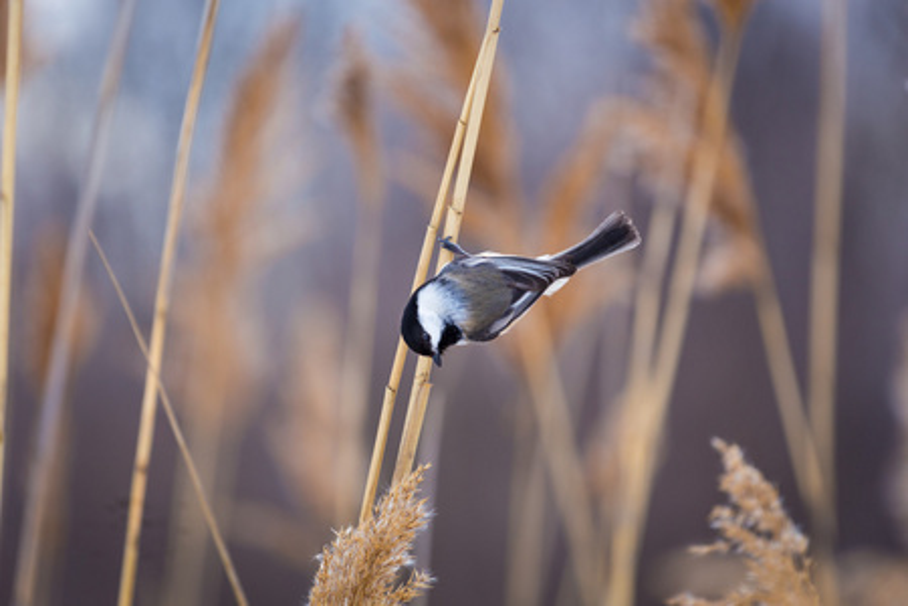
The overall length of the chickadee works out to 129 millimeters.
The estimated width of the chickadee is 54 millimeters.
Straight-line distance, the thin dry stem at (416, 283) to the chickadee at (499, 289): 62 millimeters.
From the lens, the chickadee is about 512 millimeters away.
